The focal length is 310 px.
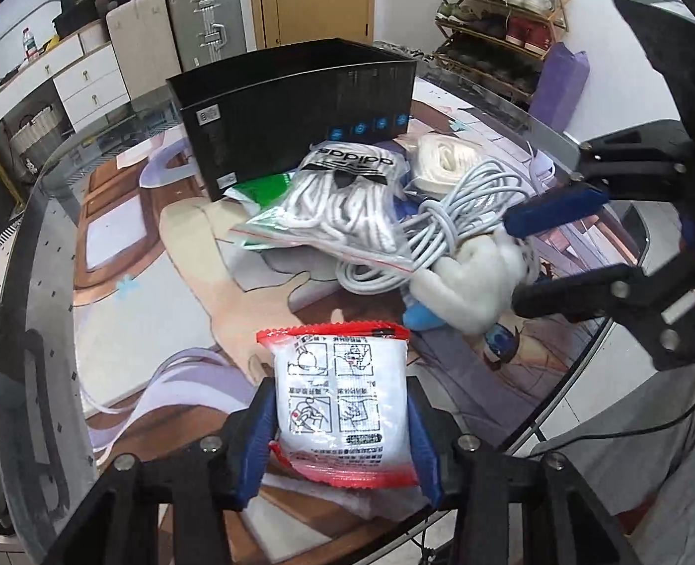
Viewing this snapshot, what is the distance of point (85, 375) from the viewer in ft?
0.386

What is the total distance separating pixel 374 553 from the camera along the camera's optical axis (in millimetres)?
85

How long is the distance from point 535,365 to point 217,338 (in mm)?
160

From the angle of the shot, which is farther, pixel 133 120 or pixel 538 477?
pixel 133 120

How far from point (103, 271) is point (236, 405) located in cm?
13.9

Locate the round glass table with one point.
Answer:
(143,273)

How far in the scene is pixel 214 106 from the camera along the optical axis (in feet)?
0.463

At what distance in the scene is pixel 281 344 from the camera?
11.2cm

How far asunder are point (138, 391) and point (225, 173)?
140mm

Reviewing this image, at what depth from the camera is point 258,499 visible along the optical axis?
96 millimetres

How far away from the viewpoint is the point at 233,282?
15.4 centimetres

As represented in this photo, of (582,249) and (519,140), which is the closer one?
(582,249)

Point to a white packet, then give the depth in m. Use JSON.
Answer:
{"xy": [343, 398], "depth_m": 0.097}

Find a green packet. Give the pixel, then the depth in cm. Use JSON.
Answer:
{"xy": [263, 191], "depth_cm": 17.8}

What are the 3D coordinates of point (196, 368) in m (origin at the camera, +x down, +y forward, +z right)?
(0.040, 0.126, -0.071)

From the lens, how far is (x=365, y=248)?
131 mm

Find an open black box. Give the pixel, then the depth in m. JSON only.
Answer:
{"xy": [292, 109], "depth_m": 0.171}

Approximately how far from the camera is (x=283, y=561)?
8.0cm

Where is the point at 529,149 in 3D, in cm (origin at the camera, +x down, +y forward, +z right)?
(-14.5, 26.0, 19.2)

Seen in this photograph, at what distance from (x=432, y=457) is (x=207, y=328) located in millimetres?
118

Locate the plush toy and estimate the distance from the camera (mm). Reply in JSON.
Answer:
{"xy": [471, 283], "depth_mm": 118}

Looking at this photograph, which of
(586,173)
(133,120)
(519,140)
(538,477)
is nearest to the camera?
(538,477)
